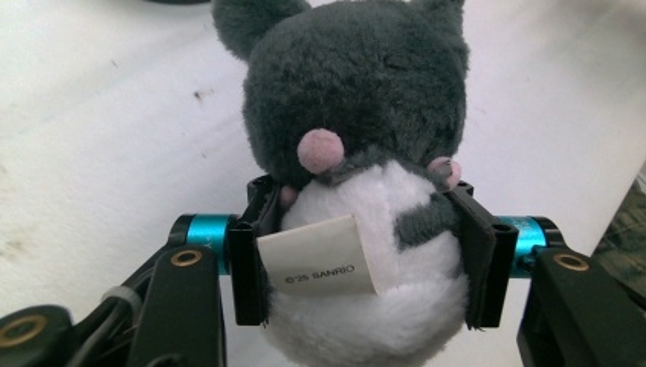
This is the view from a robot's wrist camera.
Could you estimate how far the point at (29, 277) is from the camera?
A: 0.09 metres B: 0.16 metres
B: 0.16 metres
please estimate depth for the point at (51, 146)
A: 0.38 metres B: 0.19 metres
B: 0.19 metres
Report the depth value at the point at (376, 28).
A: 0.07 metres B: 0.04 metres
A: 0.07 metres
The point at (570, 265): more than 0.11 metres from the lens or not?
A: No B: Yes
A: No
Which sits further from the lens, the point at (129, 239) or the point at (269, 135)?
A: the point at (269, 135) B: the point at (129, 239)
B: the point at (129, 239)
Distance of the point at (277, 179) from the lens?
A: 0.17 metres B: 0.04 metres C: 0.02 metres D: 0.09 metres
D: 0.09 metres
